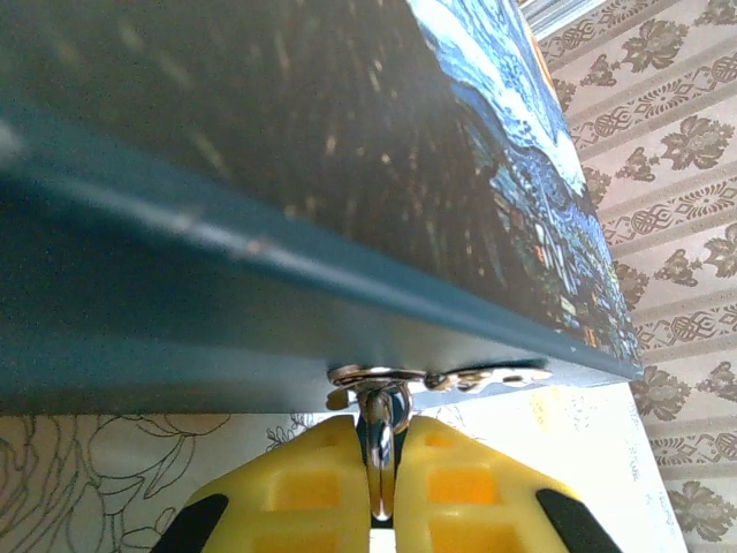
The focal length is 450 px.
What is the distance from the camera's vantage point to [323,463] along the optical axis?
7.2cm

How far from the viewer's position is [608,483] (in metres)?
0.332

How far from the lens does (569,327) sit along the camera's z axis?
0.083 m

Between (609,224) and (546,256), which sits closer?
(546,256)

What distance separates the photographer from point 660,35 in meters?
0.567

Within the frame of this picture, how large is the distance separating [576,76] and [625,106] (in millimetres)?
82

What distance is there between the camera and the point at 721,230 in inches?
20.71

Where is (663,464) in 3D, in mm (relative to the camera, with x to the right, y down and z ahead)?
(361, 233, 550)

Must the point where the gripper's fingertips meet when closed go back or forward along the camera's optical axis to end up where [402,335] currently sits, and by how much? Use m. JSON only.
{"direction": "back", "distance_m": 0.040}

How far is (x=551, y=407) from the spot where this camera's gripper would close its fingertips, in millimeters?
222

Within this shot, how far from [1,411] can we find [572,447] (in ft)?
1.003

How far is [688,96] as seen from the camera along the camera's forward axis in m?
0.548

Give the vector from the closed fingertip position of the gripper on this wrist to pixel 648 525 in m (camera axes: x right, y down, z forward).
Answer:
(0.242, 0.185, 0.297)

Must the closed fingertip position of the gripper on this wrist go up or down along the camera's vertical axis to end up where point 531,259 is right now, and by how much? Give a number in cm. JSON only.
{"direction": "up", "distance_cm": 3.7}

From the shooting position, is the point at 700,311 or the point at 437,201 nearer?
the point at 437,201

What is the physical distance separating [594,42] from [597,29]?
1.7 cm

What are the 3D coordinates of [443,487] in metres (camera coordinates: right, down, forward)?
(0.011, 0.033, 0.071)

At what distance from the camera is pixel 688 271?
21.39 inches

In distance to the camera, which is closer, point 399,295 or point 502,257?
point 399,295

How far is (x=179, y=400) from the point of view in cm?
7.7

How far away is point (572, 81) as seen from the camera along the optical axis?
626 millimetres

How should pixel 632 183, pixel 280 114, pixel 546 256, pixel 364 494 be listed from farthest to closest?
pixel 632 183, pixel 546 256, pixel 364 494, pixel 280 114

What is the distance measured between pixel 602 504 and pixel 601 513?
0.035ft

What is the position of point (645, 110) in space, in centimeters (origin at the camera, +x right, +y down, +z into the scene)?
(35.3, -21.6, 57.4)

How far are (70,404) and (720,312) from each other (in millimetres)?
646

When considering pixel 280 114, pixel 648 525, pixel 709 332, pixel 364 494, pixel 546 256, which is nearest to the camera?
pixel 280 114

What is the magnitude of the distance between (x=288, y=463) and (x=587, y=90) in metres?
0.689
